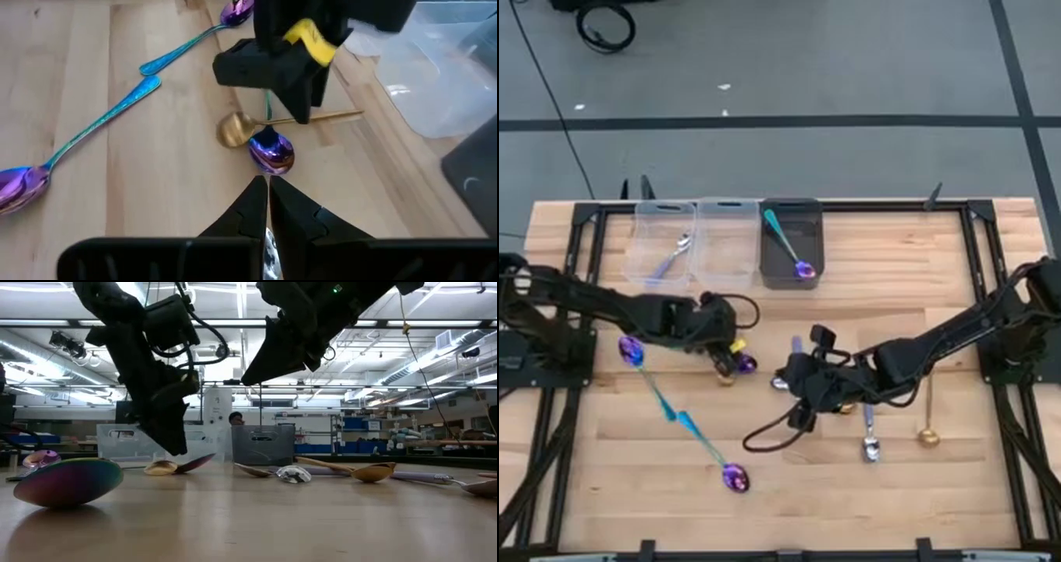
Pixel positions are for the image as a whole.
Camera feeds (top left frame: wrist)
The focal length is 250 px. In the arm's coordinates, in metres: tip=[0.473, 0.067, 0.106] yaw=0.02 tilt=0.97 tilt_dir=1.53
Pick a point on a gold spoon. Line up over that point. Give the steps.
Gold spoon: at (234, 129)
Spot straight below the gripper: (247, 246)
Gap right in the image ≈ -0.014 m
Gap up in the image ≈ 0.113 m
Image right, in the arm's axes = (cos(yaw), sin(yaw)) = (cos(0.02), sin(0.02)) = (1.000, 0.020)
Image up, in the arm's axes = (-sin(yaw), cos(yaw)) = (-0.020, 1.000)
Move = gap right × image right + gap up × image up = -0.014 × (1.000, 0.020) + 0.113 × (-0.020, 1.000) = (-0.016, 0.113) m
New position = tip + move = (0.473, 0.067) + (-0.016, 0.113) = (0.457, 0.180) m
Length of the move = √((-0.016)² + 0.113²) = 0.114 m
Lined up to begin with (within 0.02 m)? 0.114 ≥ 0.02, so no
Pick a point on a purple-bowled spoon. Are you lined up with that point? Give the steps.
Purple-bowled spoon: at (271, 152)
Spot straight below the gripper: (247, 246)
Gap right in the image ≈ 0.020 m
Gap up in the image ≈ 0.076 m
Image right, in the arm's axes = (cos(yaw), sin(yaw)) = (cos(0.02), sin(0.02)) = (1.000, 0.020)
Image up, in the arm's axes = (-sin(yaw), cos(yaw)) = (-0.020, 1.000)
Move = gap right × image right + gap up × image up = 0.020 × (1.000, 0.020) + 0.076 × (-0.020, 1.000) = (0.018, 0.076) m
New position = tip + move = (0.473, 0.067) + (0.018, 0.076) = (0.491, 0.143) m
Length of the move = √(0.018² + 0.076²) = 0.078 m
Lined up (within 0.02 m)? 0.078 ≥ 0.02, so no
